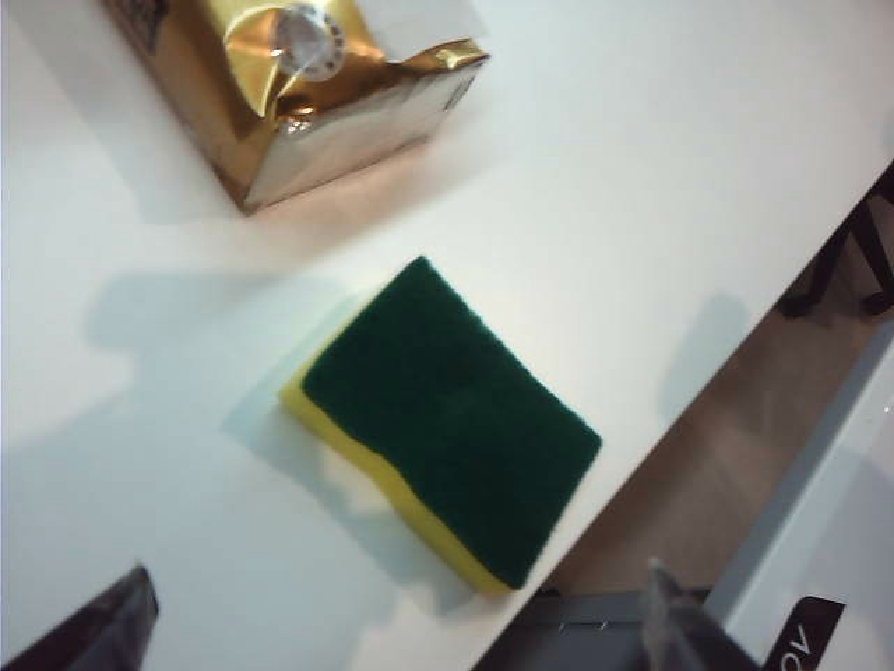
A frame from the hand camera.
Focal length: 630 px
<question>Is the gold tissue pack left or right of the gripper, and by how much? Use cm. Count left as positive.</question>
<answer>4.5</answer>
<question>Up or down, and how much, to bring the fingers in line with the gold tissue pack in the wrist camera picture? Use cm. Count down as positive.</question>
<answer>-5.1</answer>
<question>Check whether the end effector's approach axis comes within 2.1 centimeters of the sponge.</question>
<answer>No</answer>
